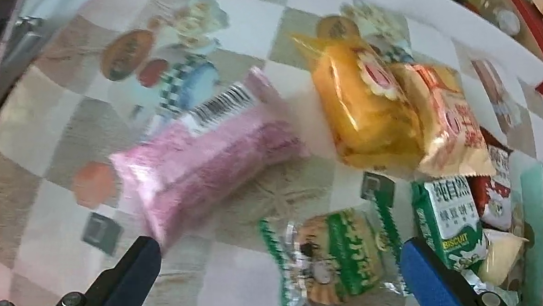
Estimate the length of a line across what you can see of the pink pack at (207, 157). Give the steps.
Real size ≈ 4.7 cm
Opposite edges: (178, 117), (232, 192)
Apparent size = √((232 - 178)² + (192 - 117)²) = 92 px
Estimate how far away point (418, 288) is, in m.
0.086
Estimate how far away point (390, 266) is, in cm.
14.2
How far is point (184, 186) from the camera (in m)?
0.126
